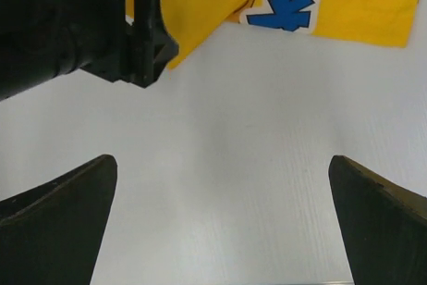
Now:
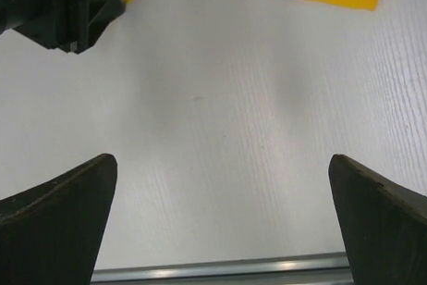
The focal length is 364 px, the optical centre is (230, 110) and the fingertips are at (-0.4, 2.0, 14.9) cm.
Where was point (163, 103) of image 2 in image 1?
[219, 131]
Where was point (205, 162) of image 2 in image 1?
[253, 185]
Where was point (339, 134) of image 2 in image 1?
[378, 159]
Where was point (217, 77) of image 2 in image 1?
[267, 107]
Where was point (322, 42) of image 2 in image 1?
[359, 75]
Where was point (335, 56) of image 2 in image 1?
[371, 88]
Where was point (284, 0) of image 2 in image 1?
[325, 41]
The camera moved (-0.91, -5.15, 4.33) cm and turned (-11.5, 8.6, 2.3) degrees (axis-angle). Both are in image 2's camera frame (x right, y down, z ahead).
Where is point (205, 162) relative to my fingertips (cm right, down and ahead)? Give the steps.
Same point in image 1: (253, 185)
Lens distortion: small
Without the rotation = (253, 185) rotated by (11.5, -8.6, -2.3) degrees = (200, 111)
Shift in y = 111 − 162 = -51 px
Pixels from centre = 111 − 110 = 1 px
Depth = (focal length × move down − pixels from centre × move ahead) / shift = (364 × (-5.15) − 1 × 4.33) / (-51) = (-1874.6 − 4.33) / (-51) = -1878.93 / (-51) = 36.8 cm
Right of the camera = (x − centre x) × depth / focal length = (205 − 230) × 36.8 / 364 = -2.5 cm
Down from the camera = (y − centre y) × depth / focal length = (162 − 110) × 36.8 / 364 = 5.3 cm
Offset = (right, down, depth) − fingertips = (-2.5, 5.3, 36.8) − (-0.4, 2.0, 14.9) = (-2.1, 3.3, 21.9) cm
Between the fingers? no
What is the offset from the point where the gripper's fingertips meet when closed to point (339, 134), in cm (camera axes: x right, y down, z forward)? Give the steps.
Same point in image 1: (378, 159)
Lens distortion: small
Without the rotation = (378, 159) rotated by (11.5, -8.6, -2.3) degrees = (317, 80)
Shift in y = 80 − 134 = -54 px
Pixels from centre = 80 − 110 = -30 px
Depth = (focal length × move down − pixels from centre × move ahead) / shift = (364 × (-5.15) − (-30) × 4.33) / (-54) = (-1874.6 − (-129.9)) / (-54) = -1744.7 / (-54) = 32.3 cm
Right of the camera ≈ 9.8 cm
Down from the camera ≈ 2.1 cm
Offset = (right, down, depth) − fingertips = (9.8, 2.1, 32.3) − (-0.4, 2.0, 14.9) = (10.2, 0.1, 17.4) cm
Between the fingers? no
